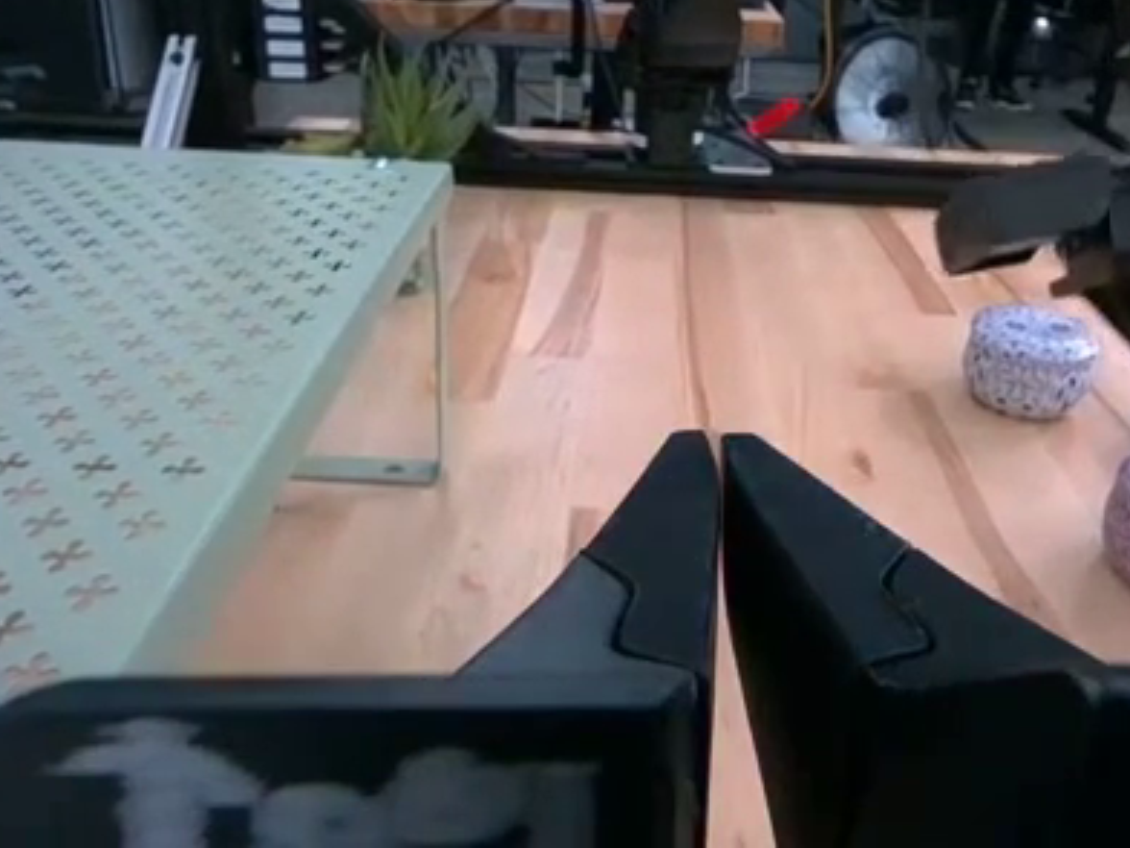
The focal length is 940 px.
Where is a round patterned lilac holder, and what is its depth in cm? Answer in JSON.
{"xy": [1030, 356], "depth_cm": 45.1}
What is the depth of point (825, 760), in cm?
7.0
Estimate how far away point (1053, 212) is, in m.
0.271
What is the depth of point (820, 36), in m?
3.649
